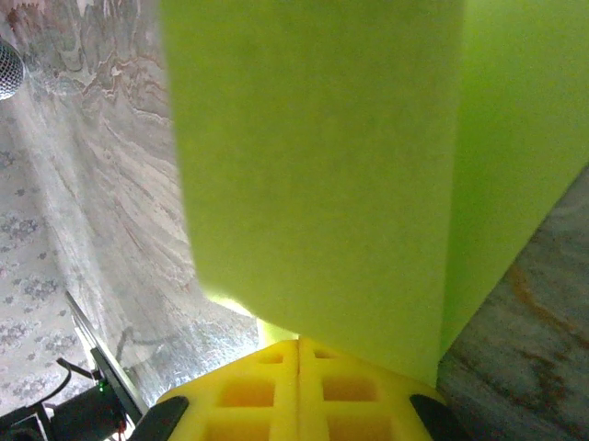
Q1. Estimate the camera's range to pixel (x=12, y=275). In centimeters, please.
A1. It's about 59.2cm away.

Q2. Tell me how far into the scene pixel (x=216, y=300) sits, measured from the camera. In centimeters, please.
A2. The camera is 13.1cm from pixel (x=216, y=300).

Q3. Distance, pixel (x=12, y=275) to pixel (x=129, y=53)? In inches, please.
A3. I'd say 25.2in.

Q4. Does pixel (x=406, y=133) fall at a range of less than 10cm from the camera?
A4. yep

